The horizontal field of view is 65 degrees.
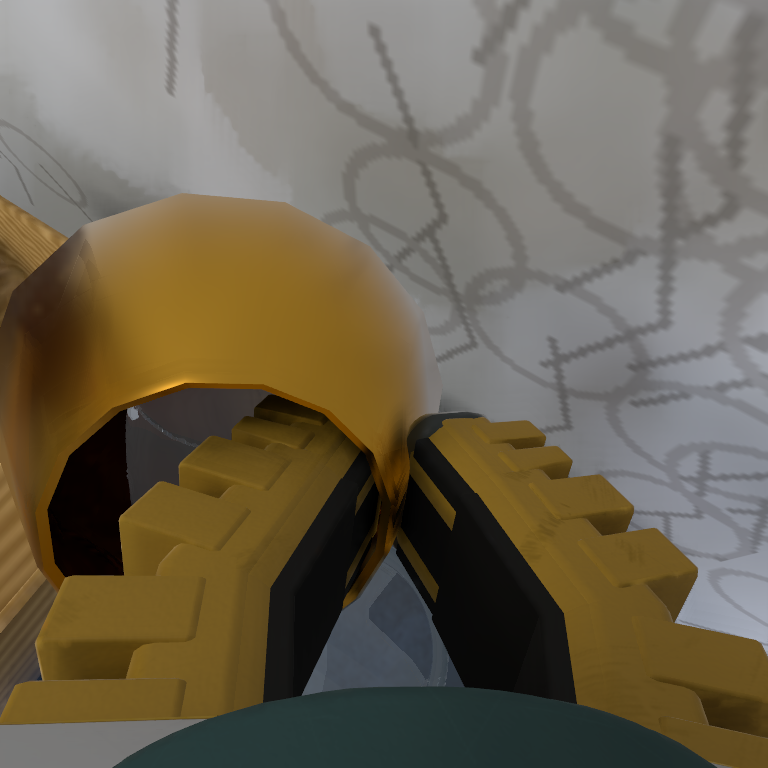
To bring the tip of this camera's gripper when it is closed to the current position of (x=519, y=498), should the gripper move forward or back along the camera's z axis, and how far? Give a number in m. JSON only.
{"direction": "back", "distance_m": 0.023}

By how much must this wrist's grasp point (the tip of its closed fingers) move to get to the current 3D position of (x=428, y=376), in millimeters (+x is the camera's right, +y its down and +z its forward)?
(8, -24, 17)

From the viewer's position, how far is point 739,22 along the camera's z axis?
125 millimetres

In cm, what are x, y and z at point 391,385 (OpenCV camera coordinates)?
(0.1, 0.0, 11.1)

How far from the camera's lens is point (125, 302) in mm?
99

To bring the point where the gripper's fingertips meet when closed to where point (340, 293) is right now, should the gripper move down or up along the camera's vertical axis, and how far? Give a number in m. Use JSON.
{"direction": "up", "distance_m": 0.039}

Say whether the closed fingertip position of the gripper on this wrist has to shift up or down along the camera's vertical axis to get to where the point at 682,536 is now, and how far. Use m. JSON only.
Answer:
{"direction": "down", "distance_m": 0.064}

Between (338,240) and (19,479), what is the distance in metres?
0.071

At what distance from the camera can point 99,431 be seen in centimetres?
15.5

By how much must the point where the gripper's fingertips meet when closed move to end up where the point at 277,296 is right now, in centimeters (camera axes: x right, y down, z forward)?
(-2.0, -3.7, -1.4)

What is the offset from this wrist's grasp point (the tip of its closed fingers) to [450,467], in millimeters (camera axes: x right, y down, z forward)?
(10, -8, -13)

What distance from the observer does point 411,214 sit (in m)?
0.243

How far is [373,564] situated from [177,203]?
77 millimetres

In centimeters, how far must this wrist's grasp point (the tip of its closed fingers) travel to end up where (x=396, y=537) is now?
1.1

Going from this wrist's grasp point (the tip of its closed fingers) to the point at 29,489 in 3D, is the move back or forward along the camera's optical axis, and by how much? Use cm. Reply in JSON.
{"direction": "back", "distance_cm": 2.3}

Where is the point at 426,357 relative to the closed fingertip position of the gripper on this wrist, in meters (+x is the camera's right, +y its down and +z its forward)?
(0.008, -0.028, 0.017)

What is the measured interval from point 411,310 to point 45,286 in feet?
0.234

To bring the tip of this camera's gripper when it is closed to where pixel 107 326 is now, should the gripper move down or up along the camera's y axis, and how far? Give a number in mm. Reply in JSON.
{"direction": "up", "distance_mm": 32}

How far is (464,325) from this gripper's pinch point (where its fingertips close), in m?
0.186

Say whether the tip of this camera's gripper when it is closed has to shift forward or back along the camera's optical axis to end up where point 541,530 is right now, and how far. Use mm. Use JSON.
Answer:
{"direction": "back", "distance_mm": 29}
